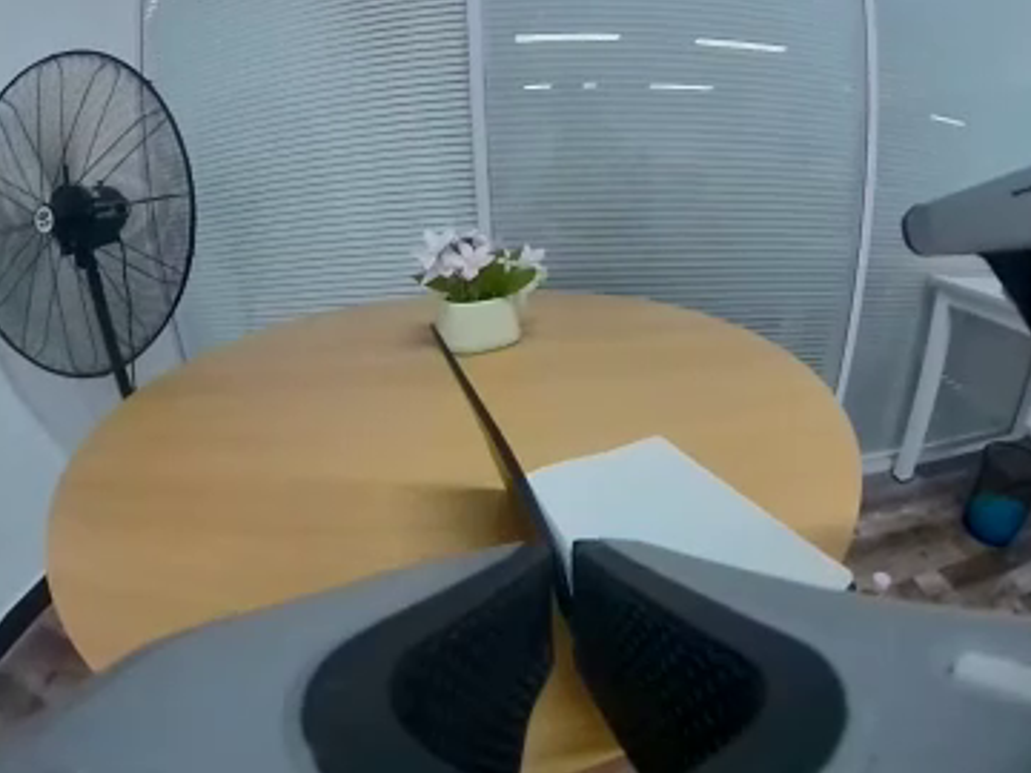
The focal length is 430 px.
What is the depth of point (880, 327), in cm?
121.8
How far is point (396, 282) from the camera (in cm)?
113.1
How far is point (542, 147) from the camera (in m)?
1.045
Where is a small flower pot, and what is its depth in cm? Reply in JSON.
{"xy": [473, 327], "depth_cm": 63.0}
